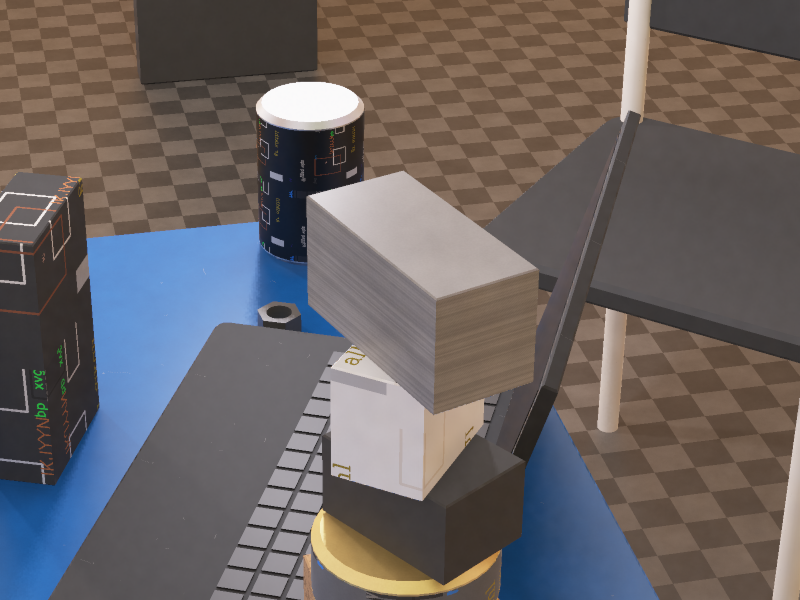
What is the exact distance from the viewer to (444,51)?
12.463 ft

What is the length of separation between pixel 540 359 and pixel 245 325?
32.9cm

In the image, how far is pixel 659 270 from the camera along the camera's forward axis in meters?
2.112

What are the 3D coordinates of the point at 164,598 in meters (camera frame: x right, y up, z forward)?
(-0.123, -0.156, 1.028)

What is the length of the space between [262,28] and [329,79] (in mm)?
157

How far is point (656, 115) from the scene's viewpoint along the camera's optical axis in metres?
3.555

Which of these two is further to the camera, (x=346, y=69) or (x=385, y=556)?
(x=346, y=69)

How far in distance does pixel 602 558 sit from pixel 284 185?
1.260 ft

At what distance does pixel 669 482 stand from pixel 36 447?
155.5cm

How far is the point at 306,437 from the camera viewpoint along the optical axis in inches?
45.57

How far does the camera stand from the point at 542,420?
0.889 meters

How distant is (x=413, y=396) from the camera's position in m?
0.781

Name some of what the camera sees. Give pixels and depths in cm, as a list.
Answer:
- nut (279, 316): 129.3 cm
- box (44, 327): 108.7 cm

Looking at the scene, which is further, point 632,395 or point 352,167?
point 632,395

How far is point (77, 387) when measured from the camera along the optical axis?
115.7 centimetres

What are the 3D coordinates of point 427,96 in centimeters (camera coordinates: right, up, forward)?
(5.1, 37.5, 361.5)

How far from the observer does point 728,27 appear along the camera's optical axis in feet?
7.619
